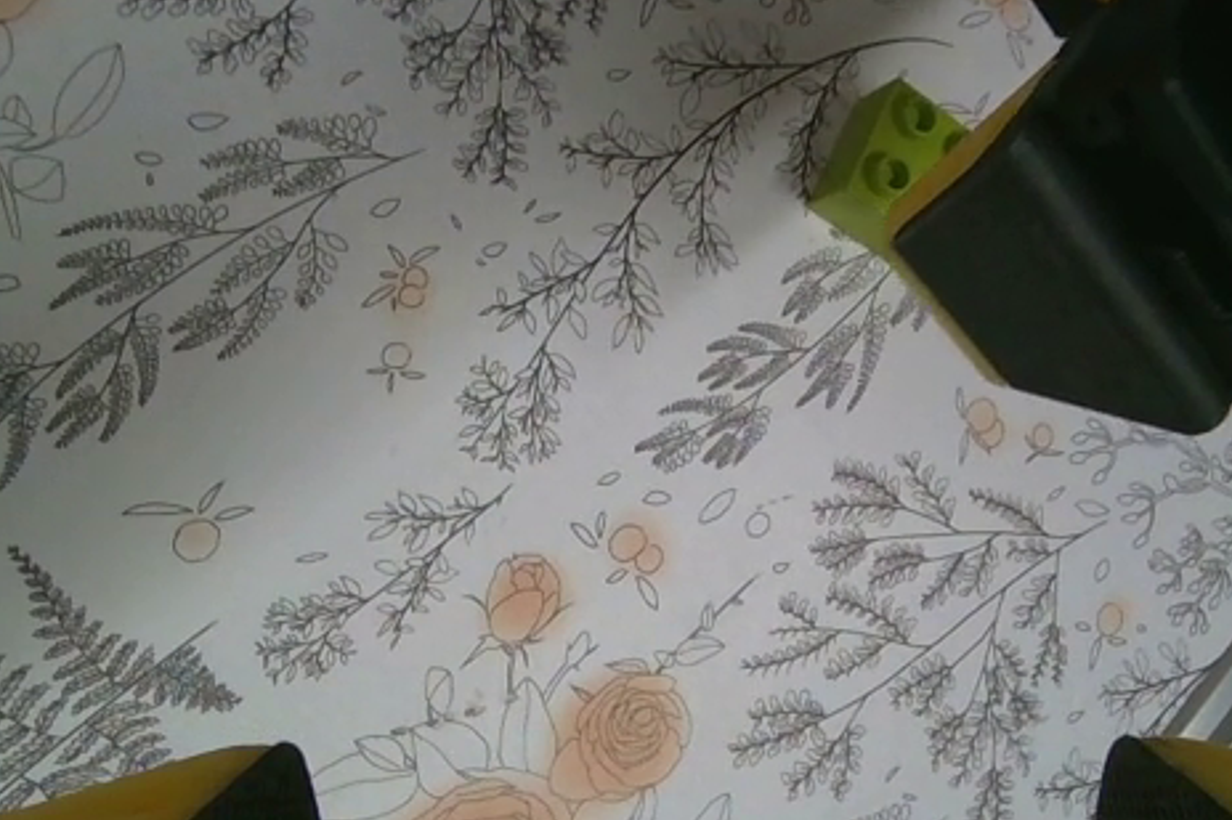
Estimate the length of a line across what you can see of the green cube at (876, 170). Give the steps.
Real span ≈ 3.4 cm
Opposite edges: (840, 227), (922, 100)
Span in the image = √((922 − 840)² + (227 − 100)²) = 151 px
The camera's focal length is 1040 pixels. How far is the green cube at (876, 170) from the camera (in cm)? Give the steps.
Distance from the camera = focal length × real span / span in the image = 1040 × 3.4 / 151 = 23.4 cm
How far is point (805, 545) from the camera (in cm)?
24.7
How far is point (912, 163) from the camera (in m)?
0.23
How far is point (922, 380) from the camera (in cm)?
26.1
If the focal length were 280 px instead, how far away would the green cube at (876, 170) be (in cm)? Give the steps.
Distance from the camera = focal length × real span / span in the image = 280 × 3.4 / 151 = 6.3 cm
